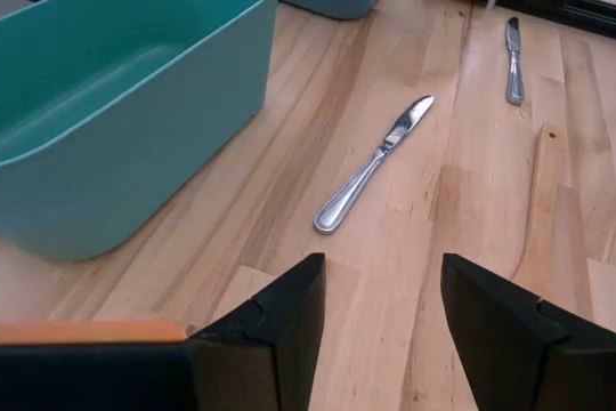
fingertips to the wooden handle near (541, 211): 28 cm
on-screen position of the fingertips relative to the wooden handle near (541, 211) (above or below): below
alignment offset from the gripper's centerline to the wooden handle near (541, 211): right: 16 cm / down: 6 cm
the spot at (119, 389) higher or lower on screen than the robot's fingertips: lower
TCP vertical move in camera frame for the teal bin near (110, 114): up
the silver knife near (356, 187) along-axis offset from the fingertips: 21 cm
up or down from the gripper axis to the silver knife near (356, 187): down
